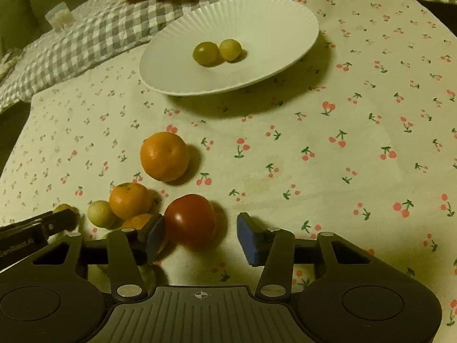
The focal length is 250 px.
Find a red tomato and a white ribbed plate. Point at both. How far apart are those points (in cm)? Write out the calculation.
Red tomato: pixel (190, 218), depth ≈ 15.8 cm
White ribbed plate: pixel (284, 17), depth ≈ 25.3 cm
Offset across the image ≈ 23.9 cm
Depth offset = 25.3 - 15.8 = 9.5 cm
Total distance = sqrt(offset across the image^2 + depth offset^2) = sqrt(23.9^2 + 9.5^2) = 25.7 cm
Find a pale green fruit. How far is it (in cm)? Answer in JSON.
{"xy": [101, 214], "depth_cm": 19.3}
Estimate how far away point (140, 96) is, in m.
0.296
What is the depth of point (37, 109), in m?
0.439
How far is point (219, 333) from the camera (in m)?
0.044
